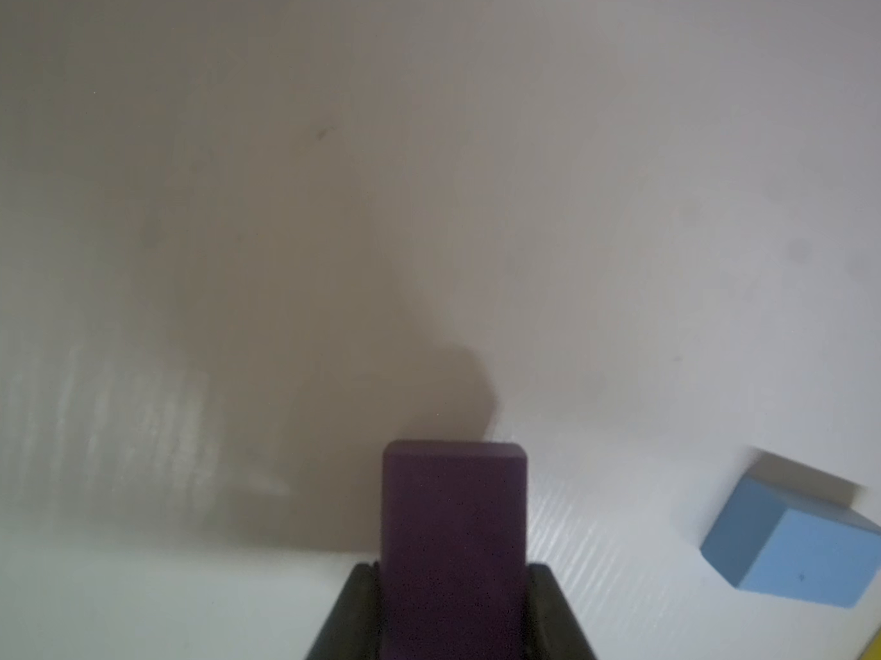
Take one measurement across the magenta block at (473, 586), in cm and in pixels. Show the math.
Physical span: about 2.7 cm
Opposite edges: (382, 585), (525, 587)
Apparent span = sqrt((525 - 382)^2 + (587 - 585)^2) = 143 px
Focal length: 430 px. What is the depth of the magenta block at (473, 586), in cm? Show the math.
Depth = focal length * physical span / apparent span = 430 * 2.7 / 143 = 8.1 cm
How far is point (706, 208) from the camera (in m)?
0.095
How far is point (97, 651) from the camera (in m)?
0.094
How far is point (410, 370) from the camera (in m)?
0.092
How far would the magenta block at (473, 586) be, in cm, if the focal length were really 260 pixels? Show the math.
Depth = focal length * physical span / apparent span = 260 * 2.7 / 143 = 4.9 cm
